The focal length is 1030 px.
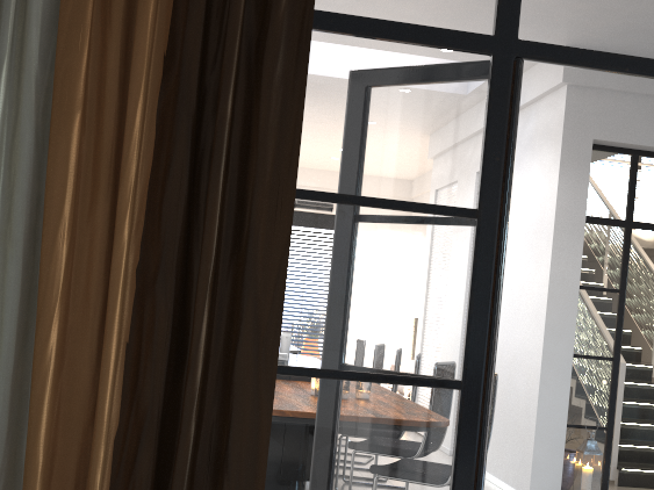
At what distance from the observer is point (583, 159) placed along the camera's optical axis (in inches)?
295

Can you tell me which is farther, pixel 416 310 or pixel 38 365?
pixel 416 310

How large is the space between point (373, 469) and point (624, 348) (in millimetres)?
8075

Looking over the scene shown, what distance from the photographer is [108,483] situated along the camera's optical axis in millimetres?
2600

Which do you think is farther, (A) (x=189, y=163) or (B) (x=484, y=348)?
(B) (x=484, y=348)

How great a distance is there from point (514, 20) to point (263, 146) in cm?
97

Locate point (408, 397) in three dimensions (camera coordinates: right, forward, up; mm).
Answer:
(240, 3019, -451)

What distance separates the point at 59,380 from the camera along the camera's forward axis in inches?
102

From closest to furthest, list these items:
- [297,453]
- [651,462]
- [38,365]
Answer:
[38,365]
[297,453]
[651,462]

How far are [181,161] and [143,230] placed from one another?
0.66 feet

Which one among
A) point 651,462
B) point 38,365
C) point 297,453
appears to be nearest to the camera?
point 38,365

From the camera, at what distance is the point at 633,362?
409 inches

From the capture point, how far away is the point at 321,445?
9.78ft

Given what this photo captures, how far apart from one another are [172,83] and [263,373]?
30.6 inches

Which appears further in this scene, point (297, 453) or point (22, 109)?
point (297, 453)

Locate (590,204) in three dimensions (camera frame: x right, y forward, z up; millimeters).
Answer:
(1983, 7683, 302)

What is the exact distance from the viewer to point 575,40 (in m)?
3.14

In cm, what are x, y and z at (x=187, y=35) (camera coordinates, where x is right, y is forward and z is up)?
(-35, 267, 53)

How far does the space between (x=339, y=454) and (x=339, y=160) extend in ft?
2.82

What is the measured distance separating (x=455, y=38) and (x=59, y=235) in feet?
4.25

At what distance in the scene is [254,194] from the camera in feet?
8.59

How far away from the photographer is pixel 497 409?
829 cm

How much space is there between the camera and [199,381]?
8.43 ft
